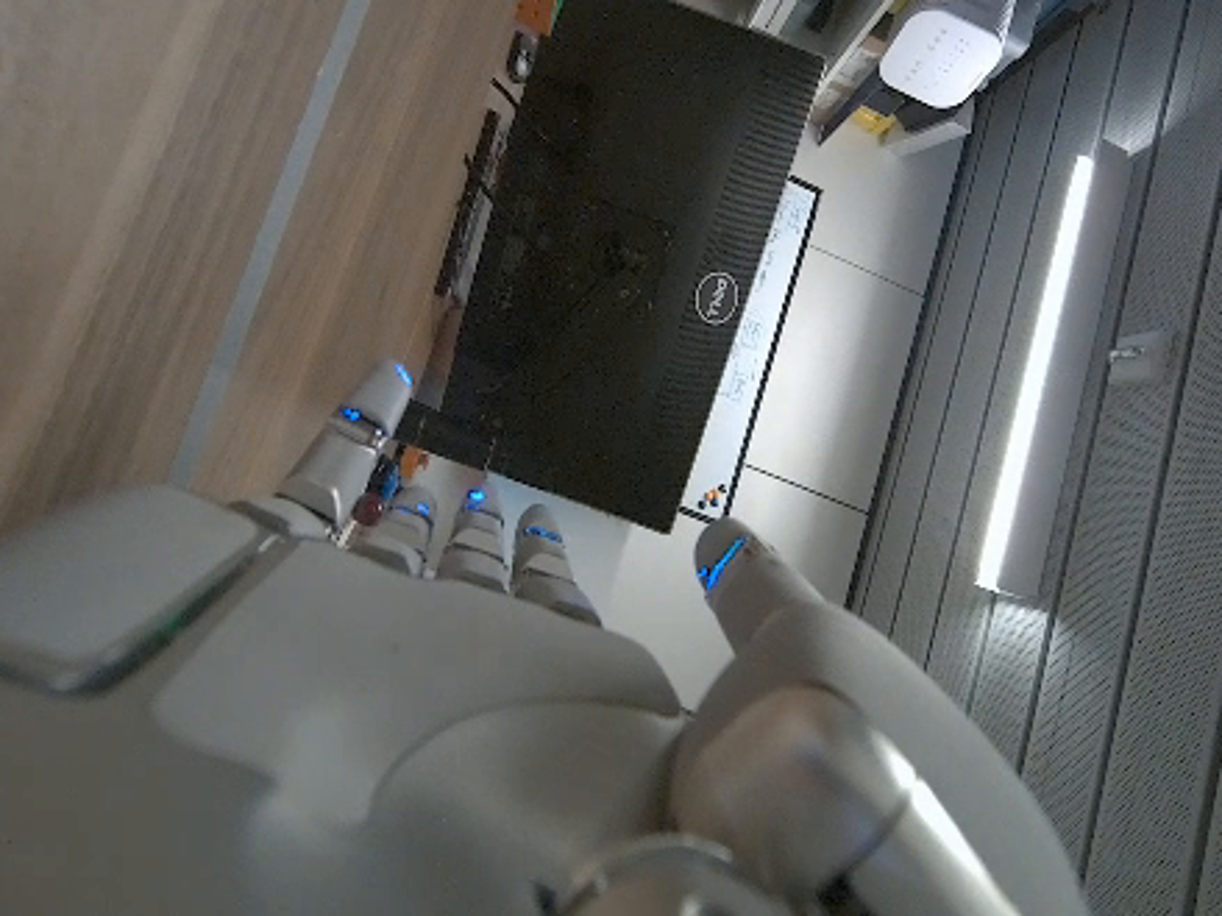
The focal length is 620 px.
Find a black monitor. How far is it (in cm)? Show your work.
Position in the image: (663, 104)
Opposite edges: (494, 207), (745, 290)
Apparent span = √((745 − 494)² + (290 − 207)²) = 264 px
Actual span ≈ 34.4 cm
Distance = focal length × actual span / apparent span = 620 × 34.4 / 264 = 80.8 cm
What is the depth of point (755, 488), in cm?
228.3
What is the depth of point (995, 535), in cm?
165.9
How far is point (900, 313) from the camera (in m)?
2.273
